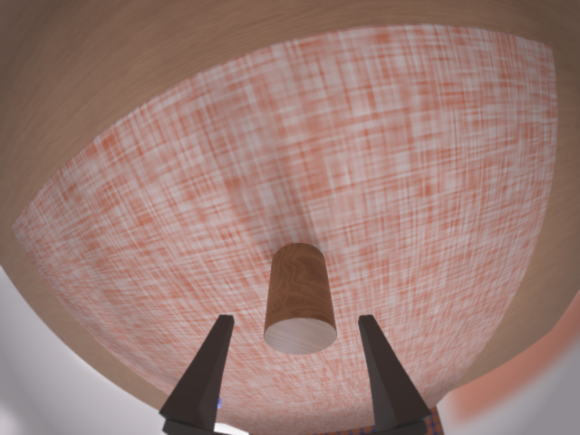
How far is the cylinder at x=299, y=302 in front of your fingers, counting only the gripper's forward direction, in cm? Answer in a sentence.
Only counting the approach direction, the cylinder at x=299, y=302 is forward of the fingertip plane by 1.1 cm.
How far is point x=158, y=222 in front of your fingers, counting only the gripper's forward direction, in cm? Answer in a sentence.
Only counting the approach direction, point x=158, y=222 is forward of the fingertip plane by 6.7 cm.
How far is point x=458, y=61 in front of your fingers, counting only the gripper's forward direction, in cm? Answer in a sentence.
Only counting the approach direction, point x=458, y=61 is forward of the fingertip plane by 5.7 cm.
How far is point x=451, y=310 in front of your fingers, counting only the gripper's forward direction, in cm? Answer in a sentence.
Only counting the approach direction, point x=451, y=310 is forward of the fingertip plane by 8.4 cm.
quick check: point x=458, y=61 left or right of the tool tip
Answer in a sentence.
To center on point x=458, y=61, the arm must translate right.
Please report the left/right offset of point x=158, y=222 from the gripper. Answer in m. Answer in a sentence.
Measured left/right from the fingertips, point x=158, y=222 sits 0.113 m to the left.
